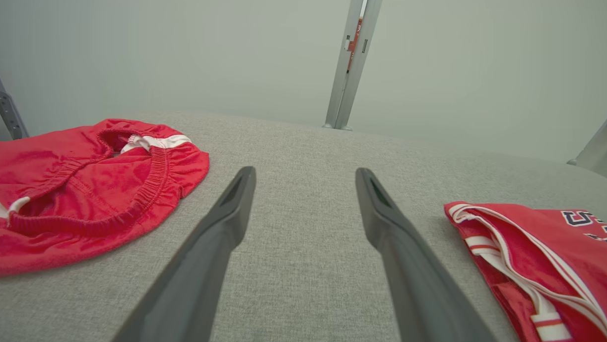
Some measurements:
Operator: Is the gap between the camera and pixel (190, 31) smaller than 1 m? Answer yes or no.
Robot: Yes.
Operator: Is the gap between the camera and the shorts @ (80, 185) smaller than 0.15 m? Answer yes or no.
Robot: No.
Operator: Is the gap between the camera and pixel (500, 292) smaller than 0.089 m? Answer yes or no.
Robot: No.
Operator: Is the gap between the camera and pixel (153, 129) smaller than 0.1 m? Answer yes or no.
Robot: No.
